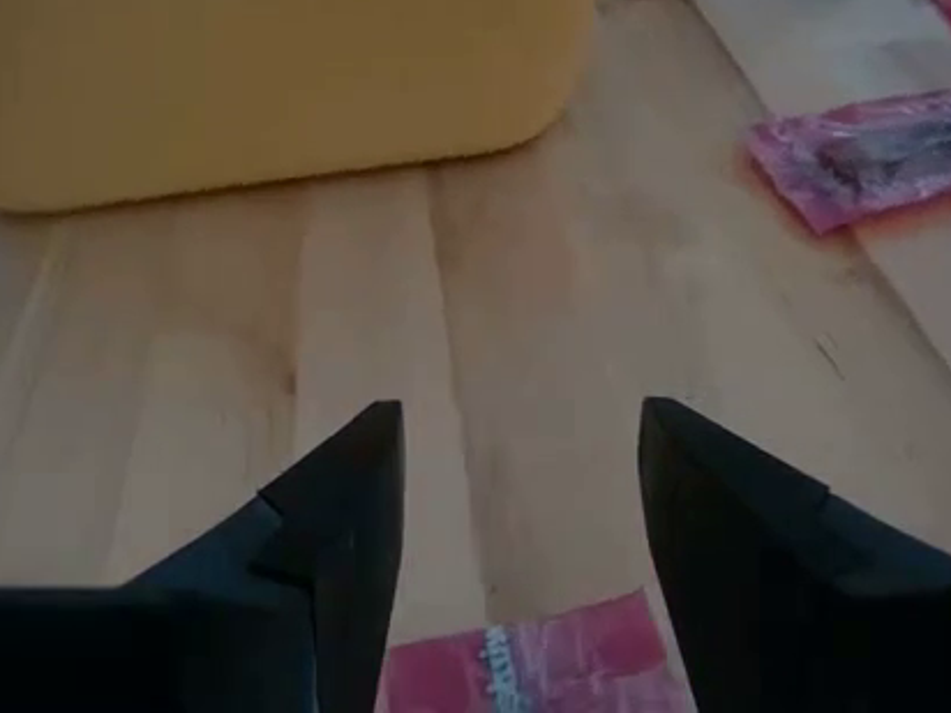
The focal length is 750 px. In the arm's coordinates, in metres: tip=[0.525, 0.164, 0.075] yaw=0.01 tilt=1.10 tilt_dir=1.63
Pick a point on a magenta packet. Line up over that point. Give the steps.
Magenta packet: pixel (541, 656)
Where the gripper would land: (513, 624)
Offset right in the image ≈ 0.006 m
Offset up in the image ≈ -0.007 m
Image right, in the arm's axes = (cos(yaw), sin(yaw)) = (cos(0.01), sin(0.01)) = (1.000, 0.010)
Image up, in the arm's axes = (-sin(yaw), cos(yaw)) = (-0.010, 1.000)
Move = offset right × image right + offset up × image up = 0.006 × (1.000, 0.010) + (-0.007) × (-0.010, 1.000) = (0.006, -0.007) m
New position = tip + move = (0.525, 0.164) + (0.006, -0.007) = (0.531, 0.157) m
Distance to move = √(0.006² + (-0.007)²) = 0.009 m
Lined up to begin with (within 0.02 m)? 0.009 < 0.02, so yes
